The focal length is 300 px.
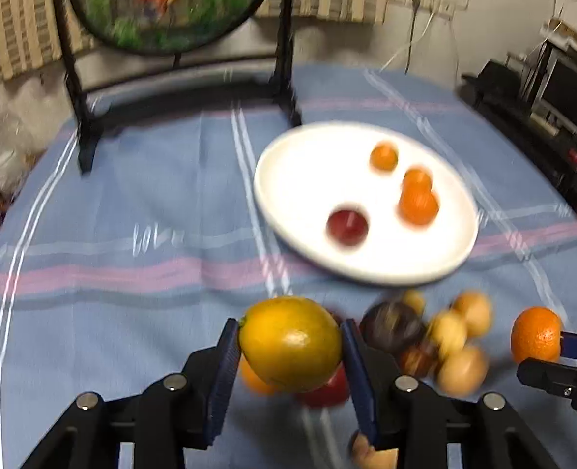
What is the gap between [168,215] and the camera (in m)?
0.314

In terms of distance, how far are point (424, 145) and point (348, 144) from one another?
0.135 metres

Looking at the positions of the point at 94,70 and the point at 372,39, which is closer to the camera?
the point at 94,70

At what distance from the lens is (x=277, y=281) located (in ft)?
0.870

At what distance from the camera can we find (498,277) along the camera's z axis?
276 millimetres

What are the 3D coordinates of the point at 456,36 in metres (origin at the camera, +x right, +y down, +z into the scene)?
(0.747, -0.897, 0.980)

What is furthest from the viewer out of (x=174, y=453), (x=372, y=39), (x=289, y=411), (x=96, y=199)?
(x=372, y=39)

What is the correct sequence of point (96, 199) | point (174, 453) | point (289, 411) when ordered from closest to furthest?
point (174, 453) < point (289, 411) < point (96, 199)

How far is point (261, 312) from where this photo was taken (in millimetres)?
110

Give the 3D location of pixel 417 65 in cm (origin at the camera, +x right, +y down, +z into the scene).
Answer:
(55.9, -74.5, 108.2)

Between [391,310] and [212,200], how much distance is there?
22.4cm

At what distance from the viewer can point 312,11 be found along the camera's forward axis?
0.842 metres

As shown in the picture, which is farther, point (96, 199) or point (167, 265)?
point (96, 199)

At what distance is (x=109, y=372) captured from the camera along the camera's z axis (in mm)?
195

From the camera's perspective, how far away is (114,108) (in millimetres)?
401

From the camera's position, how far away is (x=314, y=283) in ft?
0.871

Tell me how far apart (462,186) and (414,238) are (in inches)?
4.32

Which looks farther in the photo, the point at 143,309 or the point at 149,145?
the point at 149,145

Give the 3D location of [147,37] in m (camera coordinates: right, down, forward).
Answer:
(-0.204, -0.290, 0.336)

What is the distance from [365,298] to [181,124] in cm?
39.2

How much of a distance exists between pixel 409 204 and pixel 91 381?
34.6 centimetres

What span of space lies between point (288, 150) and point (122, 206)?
215 millimetres

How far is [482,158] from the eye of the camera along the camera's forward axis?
0.419 m
